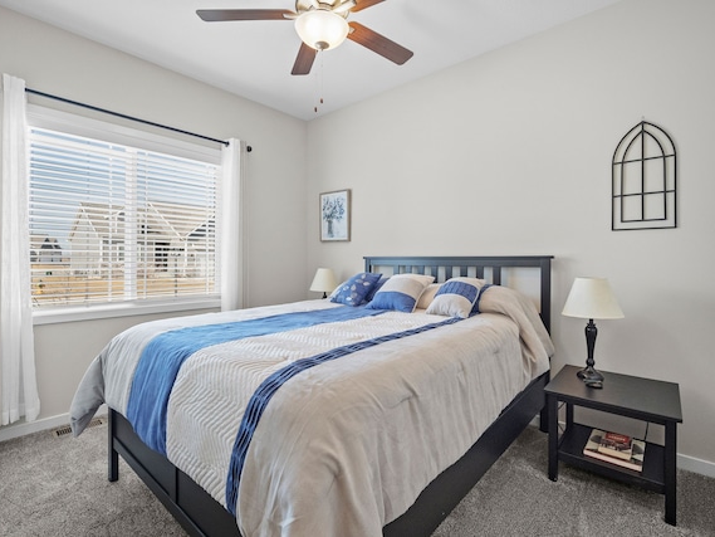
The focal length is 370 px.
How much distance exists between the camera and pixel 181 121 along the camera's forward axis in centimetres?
333

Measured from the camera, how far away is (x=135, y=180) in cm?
311

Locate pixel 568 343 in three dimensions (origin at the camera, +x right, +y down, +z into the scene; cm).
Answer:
(147, 53, 253)

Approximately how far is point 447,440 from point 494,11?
2646 mm

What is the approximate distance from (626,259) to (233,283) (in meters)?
3.16

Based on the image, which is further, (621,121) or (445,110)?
(445,110)

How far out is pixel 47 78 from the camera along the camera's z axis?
2622 mm

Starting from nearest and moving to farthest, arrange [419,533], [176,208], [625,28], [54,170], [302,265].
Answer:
[419,533] < [625,28] < [54,170] < [176,208] < [302,265]

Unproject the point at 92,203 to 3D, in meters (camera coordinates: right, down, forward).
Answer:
(-2.05, -0.51, 2.88)

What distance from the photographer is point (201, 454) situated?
1268 millimetres

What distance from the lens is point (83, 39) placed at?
9.08 ft

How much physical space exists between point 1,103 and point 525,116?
355 cm

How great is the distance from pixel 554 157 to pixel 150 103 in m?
3.26

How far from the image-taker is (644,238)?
2.23m

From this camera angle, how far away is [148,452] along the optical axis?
169cm

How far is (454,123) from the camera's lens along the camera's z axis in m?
3.10

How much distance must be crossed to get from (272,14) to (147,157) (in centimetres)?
189

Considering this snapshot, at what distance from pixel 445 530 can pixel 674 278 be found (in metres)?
1.91

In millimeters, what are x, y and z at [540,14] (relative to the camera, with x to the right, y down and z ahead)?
(1239, -1711, 2449)

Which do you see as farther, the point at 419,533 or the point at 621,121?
the point at 621,121

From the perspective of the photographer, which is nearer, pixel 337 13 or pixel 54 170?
pixel 337 13

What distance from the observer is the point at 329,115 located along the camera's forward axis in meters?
4.14

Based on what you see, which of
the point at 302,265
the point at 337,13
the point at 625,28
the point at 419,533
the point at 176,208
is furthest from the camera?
the point at 302,265
